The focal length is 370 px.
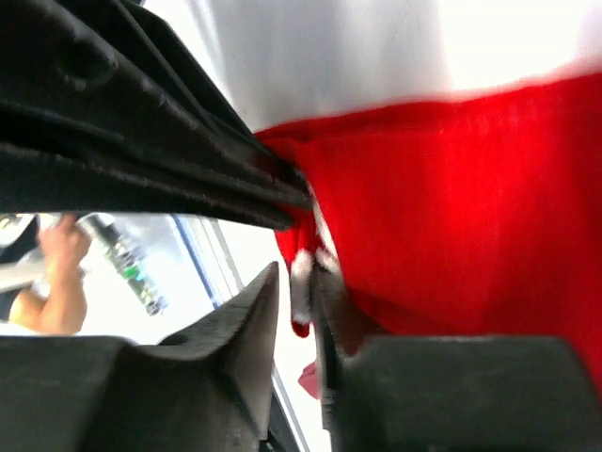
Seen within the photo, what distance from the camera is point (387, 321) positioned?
116 millimetres

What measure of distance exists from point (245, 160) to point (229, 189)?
1.1 centimetres

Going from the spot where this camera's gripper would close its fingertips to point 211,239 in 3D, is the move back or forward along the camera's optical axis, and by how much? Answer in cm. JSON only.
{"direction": "forward", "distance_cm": 11.3}

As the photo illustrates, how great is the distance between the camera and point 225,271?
0.894 ft

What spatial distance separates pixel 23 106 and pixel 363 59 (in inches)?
2.85

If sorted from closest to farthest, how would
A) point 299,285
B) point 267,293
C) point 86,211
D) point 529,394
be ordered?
point 529,394 < point 86,211 < point 267,293 < point 299,285

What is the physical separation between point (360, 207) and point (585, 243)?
55 mm

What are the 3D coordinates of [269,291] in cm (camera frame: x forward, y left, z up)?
(11.2, 1.2, -2.0)

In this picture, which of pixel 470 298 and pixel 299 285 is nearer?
pixel 470 298

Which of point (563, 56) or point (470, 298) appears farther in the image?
point (470, 298)

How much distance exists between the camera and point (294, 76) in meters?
0.116

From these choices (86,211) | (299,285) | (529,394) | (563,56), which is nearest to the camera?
(529,394)

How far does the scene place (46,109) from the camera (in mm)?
65

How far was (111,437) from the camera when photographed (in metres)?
0.031

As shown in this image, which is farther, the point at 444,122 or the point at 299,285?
the point at 299,285

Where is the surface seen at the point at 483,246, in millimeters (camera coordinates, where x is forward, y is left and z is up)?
(81, -39, -5)

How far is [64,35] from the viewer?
0.061 metres

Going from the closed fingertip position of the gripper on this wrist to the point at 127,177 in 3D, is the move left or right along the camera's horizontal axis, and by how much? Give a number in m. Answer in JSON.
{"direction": "left", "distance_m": 0.036}

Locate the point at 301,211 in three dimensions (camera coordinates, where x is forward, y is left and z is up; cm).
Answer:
(13.1, 0.3, 0.5)

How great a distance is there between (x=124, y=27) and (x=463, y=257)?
0.104 metres

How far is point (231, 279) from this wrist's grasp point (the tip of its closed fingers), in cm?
13.3

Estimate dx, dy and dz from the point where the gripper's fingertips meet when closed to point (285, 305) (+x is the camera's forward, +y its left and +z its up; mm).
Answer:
(66, 8, -29)

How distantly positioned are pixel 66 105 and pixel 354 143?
0.065 meters

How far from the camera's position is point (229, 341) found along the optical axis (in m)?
0.073

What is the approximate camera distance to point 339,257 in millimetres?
123

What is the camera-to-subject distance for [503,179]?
0.237 feet

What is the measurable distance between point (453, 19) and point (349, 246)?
6.7 cm
